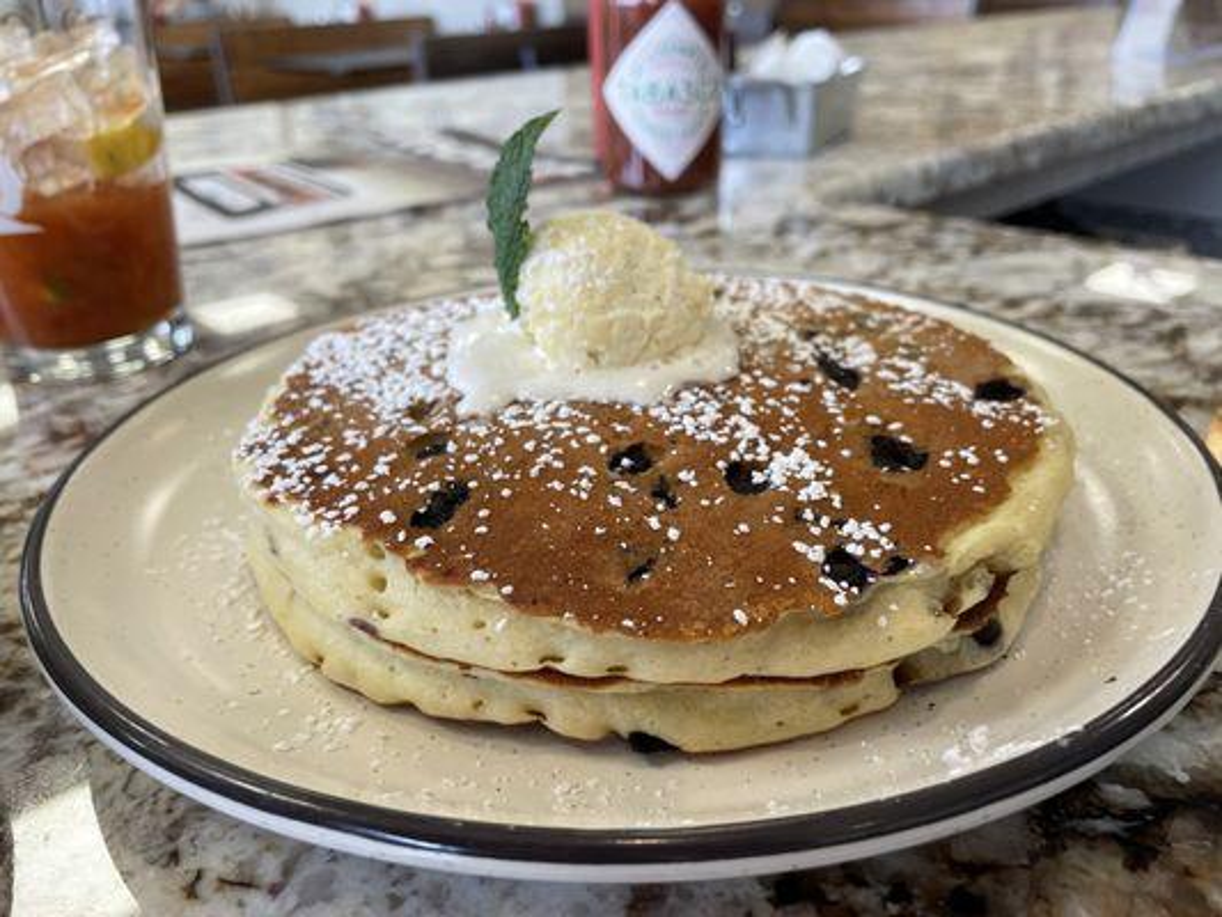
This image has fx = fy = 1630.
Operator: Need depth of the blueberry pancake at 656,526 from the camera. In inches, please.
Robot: 13.3
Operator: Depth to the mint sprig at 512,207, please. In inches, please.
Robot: 15.5
